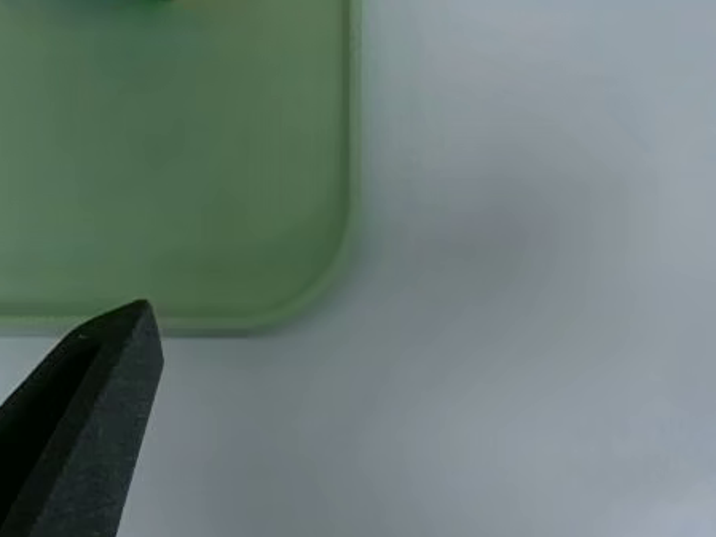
<question>checking depth order, the spot at x=69, y=413 or the spot at x=273, y=338 nearer the camera?</question>
<answer>spot at x=69, y=413</answer>
<question>The spot at x=284, y=335 is how far from the camera in inches? Roughly is fine.</question>
<answer>12</answer>
<question>What's the straight distance from the spot at x=212, y=67 over to the spot at x=284, y=335 in inches? Roughly is fine.</question>
<answer>3</answer>
<question>How far does the spot at x=291, y=416 lie from the point of view of this shot in inches? Roughly is fine.</question>
<answer>12</answer>
<question>Estimate how far from the lens the spot at x=212, y=67 is. Use inches. Roughly is fine.</question>
<answer>12</answer>
